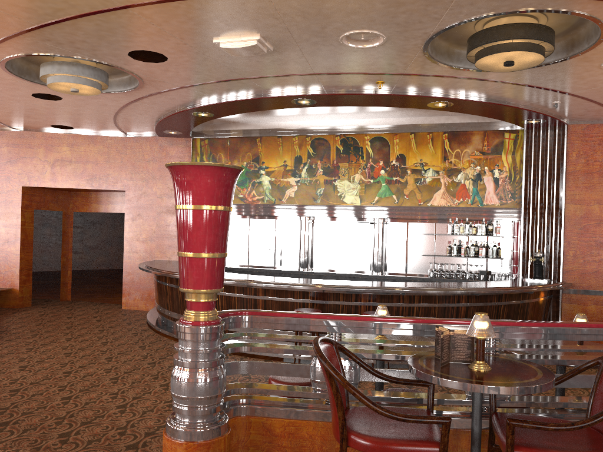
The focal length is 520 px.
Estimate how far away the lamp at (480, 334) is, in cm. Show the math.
Edge pixels: (480, 312), (480, 372)
Real size ≈ 27.1 cm
Size in pixels = 372 - 312 = 60 px
Depth = focal length · real size / size in pixels = 520 · 27.1 / 60 = 234.9 cm
